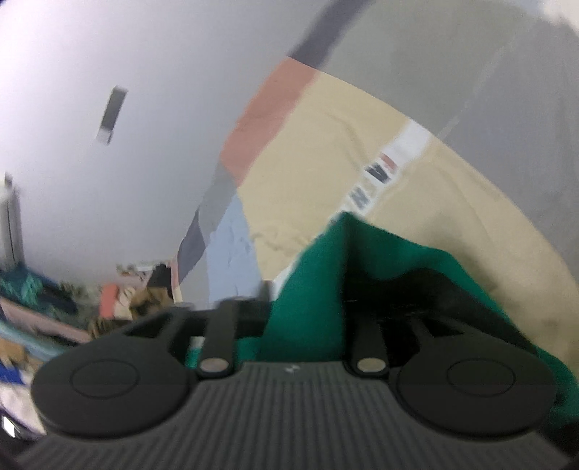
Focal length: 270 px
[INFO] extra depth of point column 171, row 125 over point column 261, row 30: 20.9 centimetres
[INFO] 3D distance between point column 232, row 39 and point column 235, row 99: 36.1 centimetres
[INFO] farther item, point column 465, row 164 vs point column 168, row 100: point column 168, row 100
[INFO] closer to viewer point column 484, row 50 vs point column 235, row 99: point column 484, row 50
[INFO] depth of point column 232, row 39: 114.7 centimetres
